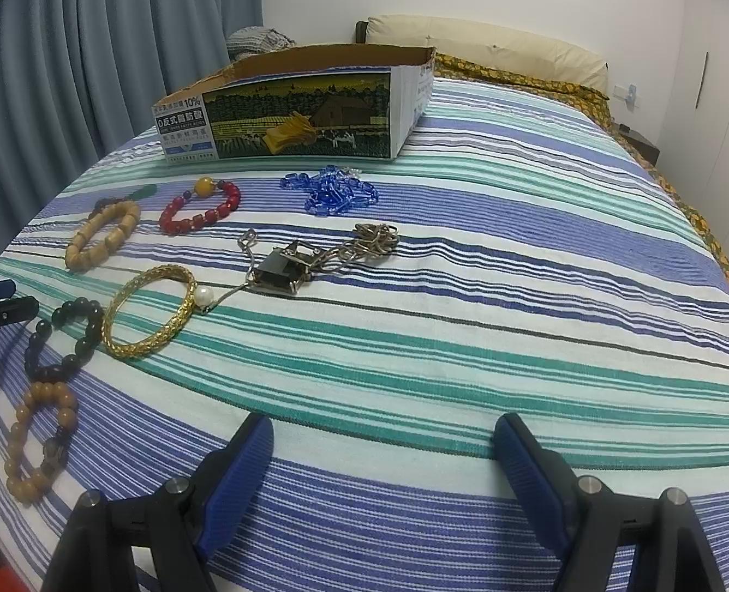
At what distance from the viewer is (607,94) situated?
5.028ft

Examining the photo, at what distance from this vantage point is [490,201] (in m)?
0.221

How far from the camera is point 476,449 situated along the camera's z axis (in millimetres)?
105

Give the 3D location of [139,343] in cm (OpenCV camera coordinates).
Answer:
(-11.4, 2.1, 14.2)

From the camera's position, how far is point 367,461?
0.346 ft

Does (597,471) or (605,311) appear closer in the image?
(597,471)

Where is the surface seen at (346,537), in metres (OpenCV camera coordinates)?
(-0.007, 0.076, 0.087)

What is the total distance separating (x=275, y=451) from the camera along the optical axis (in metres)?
0.109

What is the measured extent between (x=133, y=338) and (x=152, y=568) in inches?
4.64

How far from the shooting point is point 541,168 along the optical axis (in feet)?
0.870

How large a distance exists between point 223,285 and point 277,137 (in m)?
0.179

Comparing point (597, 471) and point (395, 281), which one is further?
point (395, 281)

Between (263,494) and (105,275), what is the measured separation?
20.2 centimetres

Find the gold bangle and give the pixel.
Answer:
(151, 311)

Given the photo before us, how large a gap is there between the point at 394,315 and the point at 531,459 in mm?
89

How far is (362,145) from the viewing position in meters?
0.270

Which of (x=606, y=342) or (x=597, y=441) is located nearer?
(x=597, y=441)

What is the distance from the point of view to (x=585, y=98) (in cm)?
151.5
